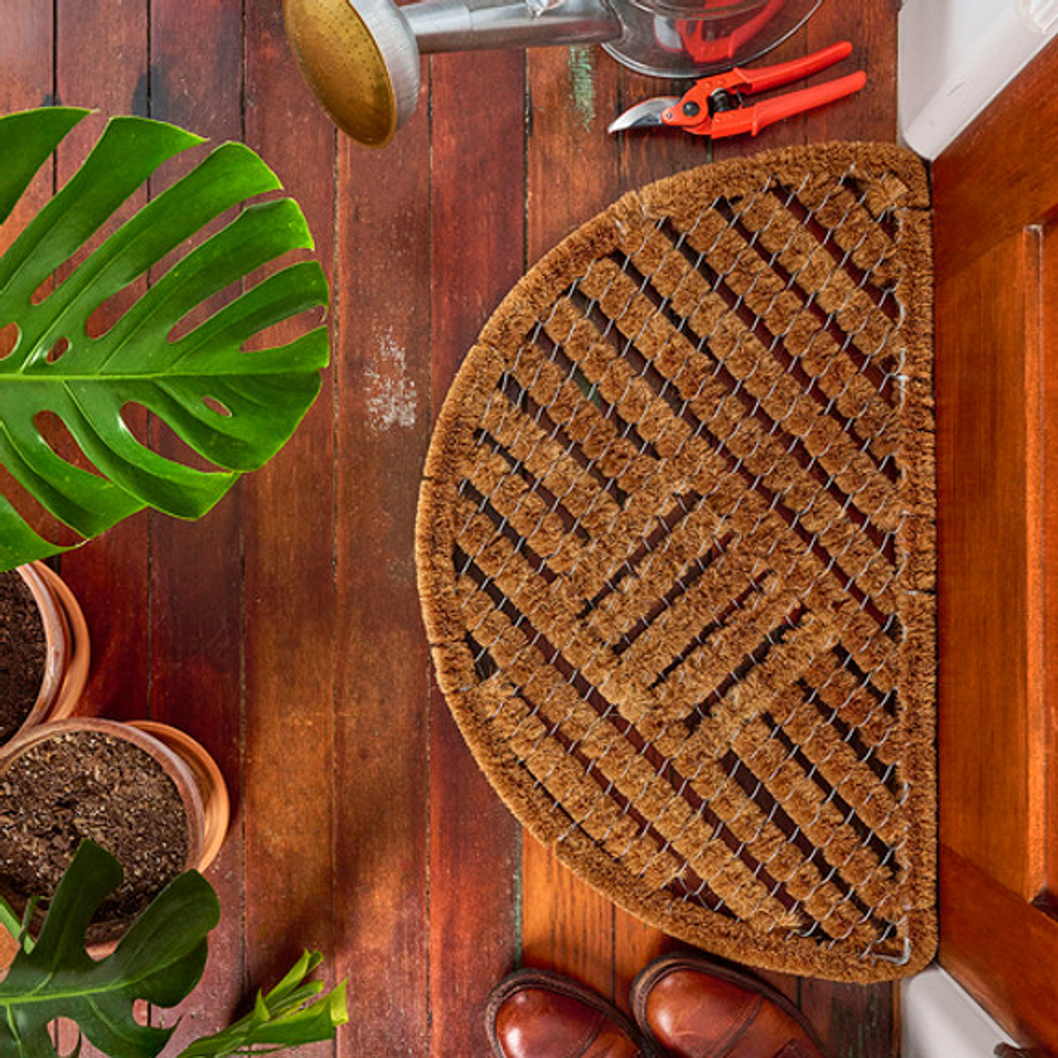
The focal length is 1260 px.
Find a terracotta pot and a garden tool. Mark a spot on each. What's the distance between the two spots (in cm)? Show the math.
Terracotta pot: at (57, 646), depth ≈ 92.2 cm
Garden tool: at (731, 105), depth ≈ 98.6 cm
Difference in the image plane ≈ 65.4 cm
Depth difference = 98.6 − 92.2 = 6.4 cm
Straight-line distance = √(difference in the image plane² + depth difference²) = √(65.4² + 6.4²) = 65.7 cm
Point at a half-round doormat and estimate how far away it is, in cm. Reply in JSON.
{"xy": [713, 556], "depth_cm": 100.6}
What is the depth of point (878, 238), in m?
0.989
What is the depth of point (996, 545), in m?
0.896
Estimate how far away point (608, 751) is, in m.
0.995
